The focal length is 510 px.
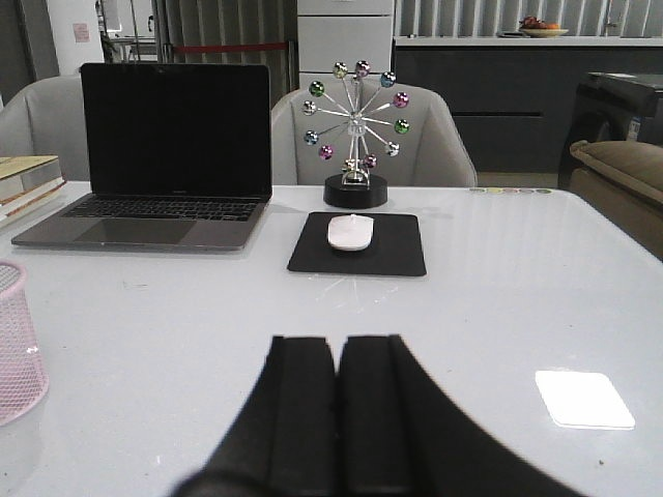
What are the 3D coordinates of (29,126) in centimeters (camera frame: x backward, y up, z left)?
(-116.0, 24.7, 67.4)

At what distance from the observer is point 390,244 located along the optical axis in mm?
659

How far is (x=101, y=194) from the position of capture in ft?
2.74

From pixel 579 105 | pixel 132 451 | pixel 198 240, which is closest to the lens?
pixel 132 451

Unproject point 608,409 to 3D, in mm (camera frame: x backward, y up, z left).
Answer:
(-381, -128, -208)

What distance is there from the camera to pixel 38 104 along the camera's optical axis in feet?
3.83

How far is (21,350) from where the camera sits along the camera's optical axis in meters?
0.37

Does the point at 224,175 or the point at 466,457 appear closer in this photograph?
the point at 466,457

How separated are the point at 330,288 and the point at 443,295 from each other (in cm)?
12.1

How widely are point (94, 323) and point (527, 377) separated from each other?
395 millimetres

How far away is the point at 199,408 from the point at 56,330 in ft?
0.62

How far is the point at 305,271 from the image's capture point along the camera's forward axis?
1.937 ft

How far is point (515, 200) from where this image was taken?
82.9cm

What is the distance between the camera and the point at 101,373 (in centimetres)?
42.5

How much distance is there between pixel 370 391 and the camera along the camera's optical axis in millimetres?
99

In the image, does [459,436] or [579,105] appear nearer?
[459,436]

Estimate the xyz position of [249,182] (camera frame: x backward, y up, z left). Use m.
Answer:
(-0.822, 0.087, 0.128)

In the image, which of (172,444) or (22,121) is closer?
(172,444)

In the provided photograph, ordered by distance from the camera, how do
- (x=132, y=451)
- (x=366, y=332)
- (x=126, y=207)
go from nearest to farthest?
1. (x=132, y=451)
2. (x=366, y=332)
3. (x=126, y=207)

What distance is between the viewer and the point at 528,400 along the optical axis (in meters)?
0.39

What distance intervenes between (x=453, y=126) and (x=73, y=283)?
2.373ft

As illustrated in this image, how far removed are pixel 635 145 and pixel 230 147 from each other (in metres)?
1.19
